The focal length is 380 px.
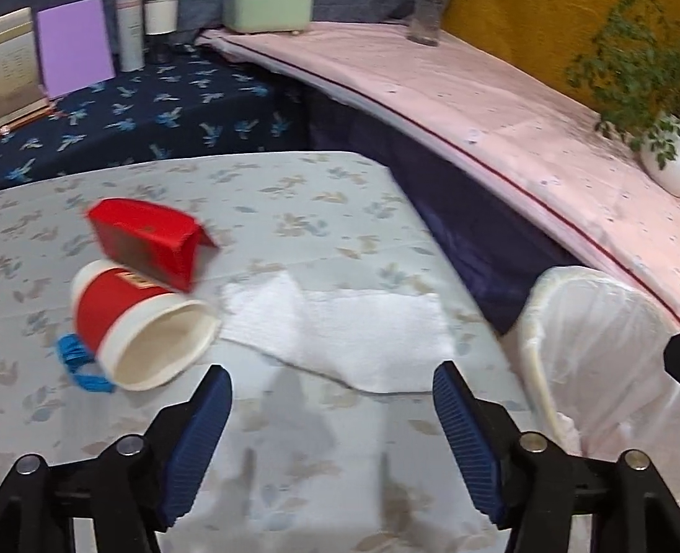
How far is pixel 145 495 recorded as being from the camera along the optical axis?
60mm

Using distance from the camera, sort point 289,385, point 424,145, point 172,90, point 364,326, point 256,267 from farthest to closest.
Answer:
point 172,90 → point 424,145 → point 256,267 → point 364,326 → point 289,385

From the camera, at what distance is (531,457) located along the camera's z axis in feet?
0.224

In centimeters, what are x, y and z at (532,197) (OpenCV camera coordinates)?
(21.3, -8.6, 37.8)

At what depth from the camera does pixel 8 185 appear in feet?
1.237

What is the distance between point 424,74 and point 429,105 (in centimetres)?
23.1

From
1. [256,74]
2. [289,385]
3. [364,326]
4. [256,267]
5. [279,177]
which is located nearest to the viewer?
[289,385]

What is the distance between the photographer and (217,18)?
0.753 metres

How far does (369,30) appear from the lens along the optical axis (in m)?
0.888

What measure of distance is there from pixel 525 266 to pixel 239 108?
0.565m

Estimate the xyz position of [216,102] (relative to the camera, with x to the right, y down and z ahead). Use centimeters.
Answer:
(-21.2, -30.0, 58.6)

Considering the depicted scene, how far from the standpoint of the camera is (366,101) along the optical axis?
49.5 cm

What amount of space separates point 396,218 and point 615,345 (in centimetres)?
29.1

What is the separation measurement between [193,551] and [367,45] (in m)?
0.906

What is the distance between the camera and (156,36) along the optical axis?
69.7 centimetres

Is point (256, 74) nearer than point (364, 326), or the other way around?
point (364, 326)

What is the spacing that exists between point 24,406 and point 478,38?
1.272 metres

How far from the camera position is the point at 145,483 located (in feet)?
0.208

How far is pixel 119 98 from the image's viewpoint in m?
0.568

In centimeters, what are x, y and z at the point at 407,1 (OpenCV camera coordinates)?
(22.2, -87.3, 97.3)

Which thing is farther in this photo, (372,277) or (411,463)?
(372,277)

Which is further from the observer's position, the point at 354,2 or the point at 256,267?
the point at 354,2

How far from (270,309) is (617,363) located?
38.8 cm
